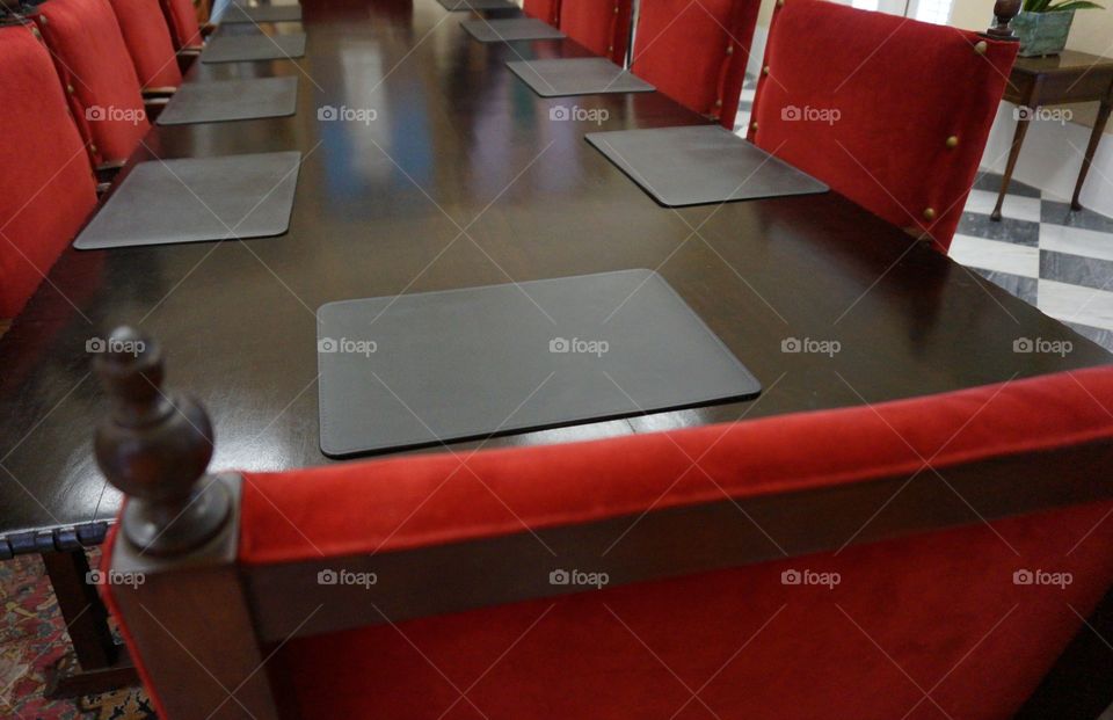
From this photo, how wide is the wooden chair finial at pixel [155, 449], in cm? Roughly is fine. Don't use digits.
seven centimetres
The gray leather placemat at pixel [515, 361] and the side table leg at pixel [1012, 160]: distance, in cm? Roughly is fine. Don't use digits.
two hundred ninety-four centimetres
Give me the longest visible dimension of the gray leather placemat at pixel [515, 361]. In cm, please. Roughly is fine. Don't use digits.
forty-seven centimetres
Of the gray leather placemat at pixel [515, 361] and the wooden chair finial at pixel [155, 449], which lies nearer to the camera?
the wooden chair finial
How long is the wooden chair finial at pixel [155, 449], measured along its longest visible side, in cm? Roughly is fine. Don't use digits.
fifteen centimetres
